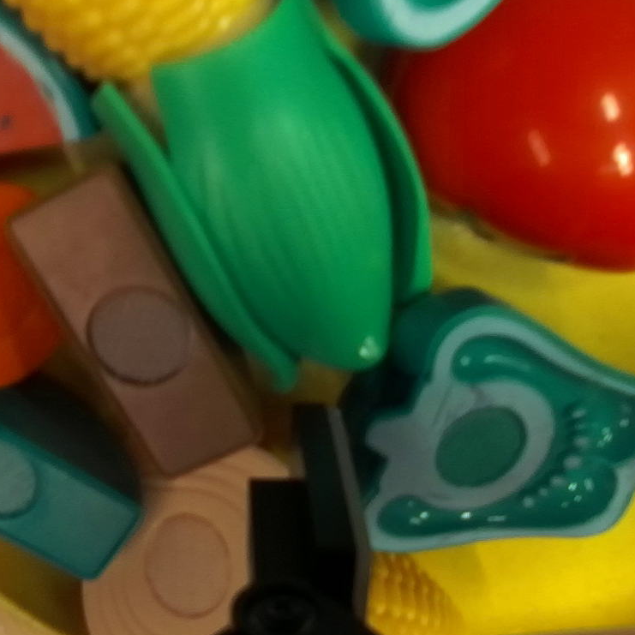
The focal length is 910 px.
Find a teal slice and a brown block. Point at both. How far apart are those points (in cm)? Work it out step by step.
Teal slice: at (480, 440), depth ~ 15.7 cm
Brown block: at (134, 329), depth ~ 14.4 cm
Offset across the image ~ 6.1 cm
Depth offset = 15.7 - 14.4 = 1.3 cm
Total distance = sqrt(offset across the image**2 + depth offset**2) = sqrt(6.1**2 + 1.3**2) = 6.2 cm
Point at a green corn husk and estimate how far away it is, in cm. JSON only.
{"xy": [284, 176], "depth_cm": 13.0}
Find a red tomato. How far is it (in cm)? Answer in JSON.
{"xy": [583, 116], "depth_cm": 12.9}
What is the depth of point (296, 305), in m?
0.140
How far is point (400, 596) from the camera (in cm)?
16.5
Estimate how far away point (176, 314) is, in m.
0.142
